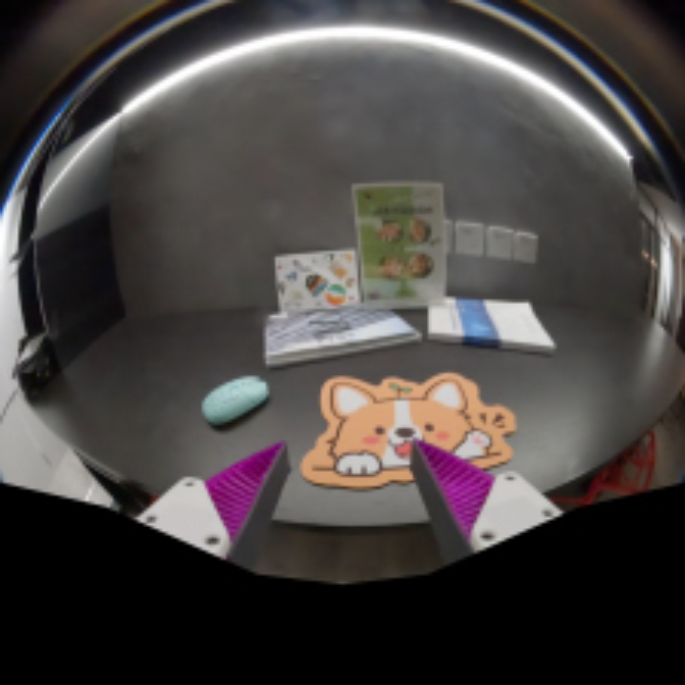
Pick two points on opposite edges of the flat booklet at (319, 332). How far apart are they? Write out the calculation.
Physical size ≈ 29.8 cm
Edge pixels: (265, 342), (400, 318)
Apparent size = √((400 - 265)² + (342 - 318)²) = 137 px
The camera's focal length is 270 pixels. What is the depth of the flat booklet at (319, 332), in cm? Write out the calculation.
Depth = focal length × physical size / apparent size = 270 × 29.8 / 137 = 58.7 cm
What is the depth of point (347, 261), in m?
0.675
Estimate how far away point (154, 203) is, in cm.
60.3
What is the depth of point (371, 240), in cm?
59.2
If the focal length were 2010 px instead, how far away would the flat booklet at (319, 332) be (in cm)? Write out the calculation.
Depth = focal length × physical size / apparent size = 2010 × 29.8 / 137 = 437.2 cm
